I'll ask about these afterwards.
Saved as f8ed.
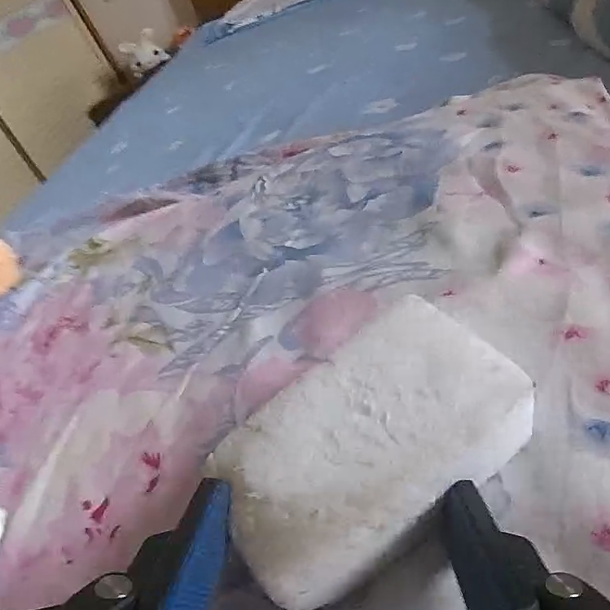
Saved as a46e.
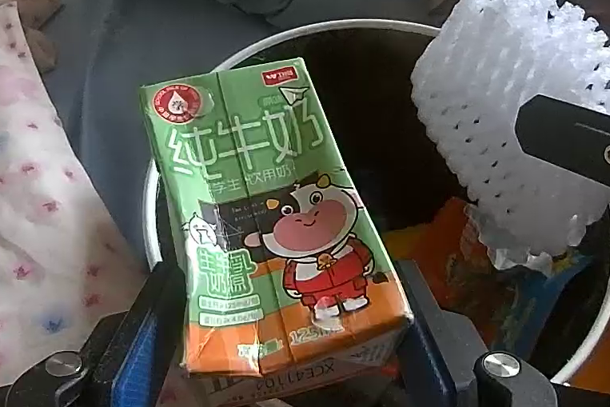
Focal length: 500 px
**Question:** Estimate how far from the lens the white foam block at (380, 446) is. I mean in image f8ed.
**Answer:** About 4.7 inches

